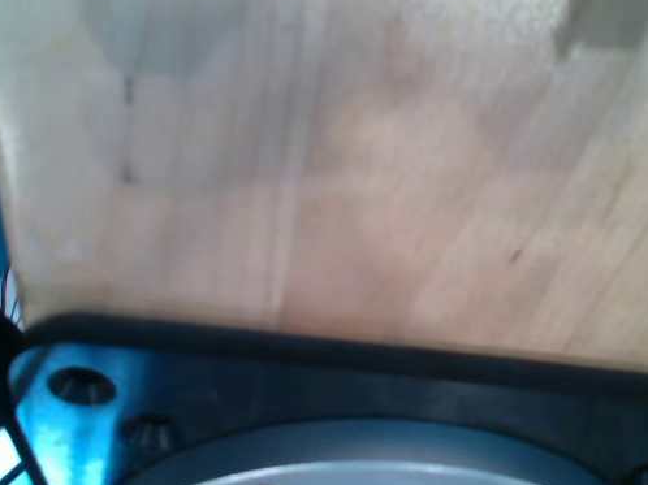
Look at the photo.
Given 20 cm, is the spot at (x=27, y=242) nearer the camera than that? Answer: Yep
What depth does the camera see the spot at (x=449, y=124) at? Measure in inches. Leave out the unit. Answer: 4.3
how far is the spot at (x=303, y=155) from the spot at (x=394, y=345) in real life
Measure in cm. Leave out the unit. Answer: 4.5
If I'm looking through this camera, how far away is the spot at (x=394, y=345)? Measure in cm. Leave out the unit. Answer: 14.1
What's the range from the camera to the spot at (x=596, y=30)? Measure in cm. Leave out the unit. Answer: 9.8
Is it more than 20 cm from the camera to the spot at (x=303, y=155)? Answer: Nope
